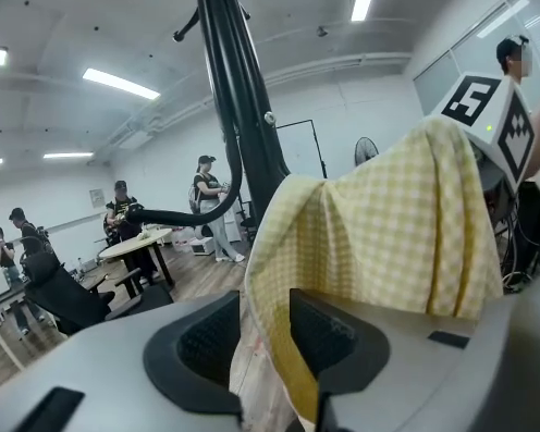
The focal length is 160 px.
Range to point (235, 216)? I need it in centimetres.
318.9 cm.

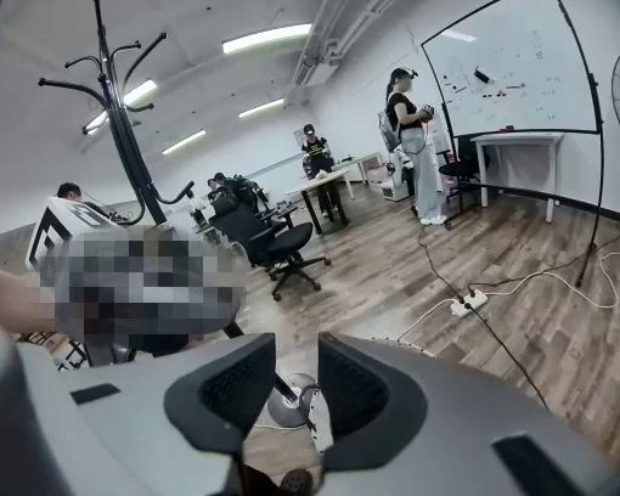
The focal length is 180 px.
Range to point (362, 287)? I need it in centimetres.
139.7 cm.

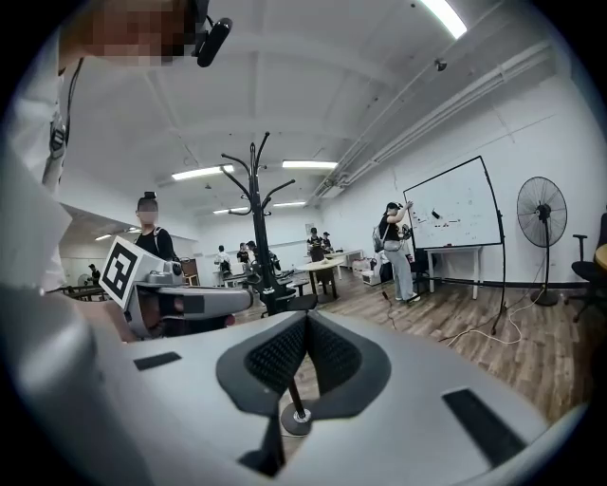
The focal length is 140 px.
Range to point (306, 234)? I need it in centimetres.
621.7 cm.

